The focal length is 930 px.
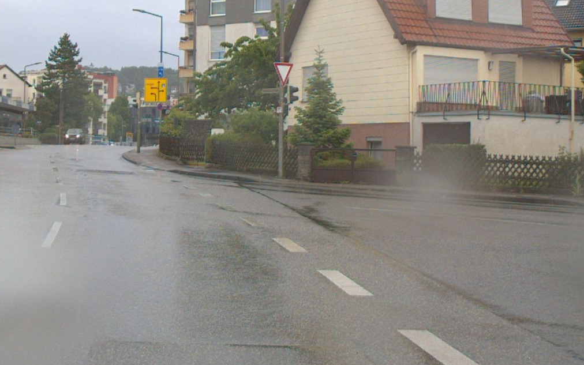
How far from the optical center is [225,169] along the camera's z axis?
32.8m

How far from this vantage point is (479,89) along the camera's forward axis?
32.5m

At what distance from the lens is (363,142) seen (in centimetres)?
3309

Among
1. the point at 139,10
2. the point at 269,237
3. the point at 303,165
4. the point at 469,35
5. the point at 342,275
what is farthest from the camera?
the point at 139,10

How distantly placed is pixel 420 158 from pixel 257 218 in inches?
457

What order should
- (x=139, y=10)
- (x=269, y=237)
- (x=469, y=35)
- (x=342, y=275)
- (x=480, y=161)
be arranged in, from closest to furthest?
(x=342, y=275) < (x=269, y=237) < (x=480, y=161) < (x=469, y=35) < (x=139, y=10)

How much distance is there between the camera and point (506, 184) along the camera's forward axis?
1008 inches

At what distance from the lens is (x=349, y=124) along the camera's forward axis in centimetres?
3380

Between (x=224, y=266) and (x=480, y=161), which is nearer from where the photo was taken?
(x=224, y=266)

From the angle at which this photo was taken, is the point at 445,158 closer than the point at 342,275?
No

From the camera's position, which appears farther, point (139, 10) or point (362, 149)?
point (139, 10)

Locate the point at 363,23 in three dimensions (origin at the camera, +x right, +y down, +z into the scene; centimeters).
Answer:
(253, -534, 3299)

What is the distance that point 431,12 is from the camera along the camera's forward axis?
32111 millimetres

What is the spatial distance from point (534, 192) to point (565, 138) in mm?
6354

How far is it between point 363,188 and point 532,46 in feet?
28.5

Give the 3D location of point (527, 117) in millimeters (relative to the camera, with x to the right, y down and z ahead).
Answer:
(7226, -1937, 29428)

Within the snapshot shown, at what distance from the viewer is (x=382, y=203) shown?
2032 cm

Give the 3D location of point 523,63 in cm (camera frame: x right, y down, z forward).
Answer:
(819, -405, 3372)

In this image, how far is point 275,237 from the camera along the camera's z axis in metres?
13.4

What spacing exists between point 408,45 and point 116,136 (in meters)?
32.1

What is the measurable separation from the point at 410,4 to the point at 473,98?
3.74 m

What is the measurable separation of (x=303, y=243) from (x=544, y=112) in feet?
74.6

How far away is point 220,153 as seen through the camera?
33.4m
